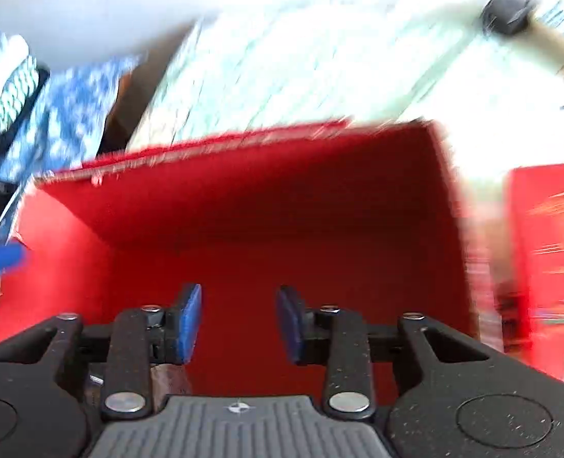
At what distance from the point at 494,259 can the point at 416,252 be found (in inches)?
2.66

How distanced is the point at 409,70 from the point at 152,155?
0.30 m

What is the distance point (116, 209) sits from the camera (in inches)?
11.16

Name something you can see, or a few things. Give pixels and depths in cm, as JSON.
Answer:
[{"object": "red printed box lid", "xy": [562, 234], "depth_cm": 18.0}]

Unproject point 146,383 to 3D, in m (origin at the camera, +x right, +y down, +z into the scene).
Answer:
(-0.023, 0.028, 0.061)

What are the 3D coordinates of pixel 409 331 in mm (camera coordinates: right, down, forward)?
(31, 24, 85)

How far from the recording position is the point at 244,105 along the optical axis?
1.320 ft

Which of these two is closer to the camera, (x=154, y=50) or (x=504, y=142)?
(x=504, y=142)

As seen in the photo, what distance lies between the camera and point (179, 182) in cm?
25.1

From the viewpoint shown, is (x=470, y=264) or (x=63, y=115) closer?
(x=470, y=264)

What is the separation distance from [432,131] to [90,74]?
1.850 feet

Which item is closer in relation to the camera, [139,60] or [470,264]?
[470,264]

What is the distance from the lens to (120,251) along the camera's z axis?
0.34 m

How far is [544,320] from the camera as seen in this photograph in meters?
0.16

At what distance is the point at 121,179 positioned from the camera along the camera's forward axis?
0.25m

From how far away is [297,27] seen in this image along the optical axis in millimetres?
453

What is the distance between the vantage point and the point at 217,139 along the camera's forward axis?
220 millimetres

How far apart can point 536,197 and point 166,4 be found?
0.56m
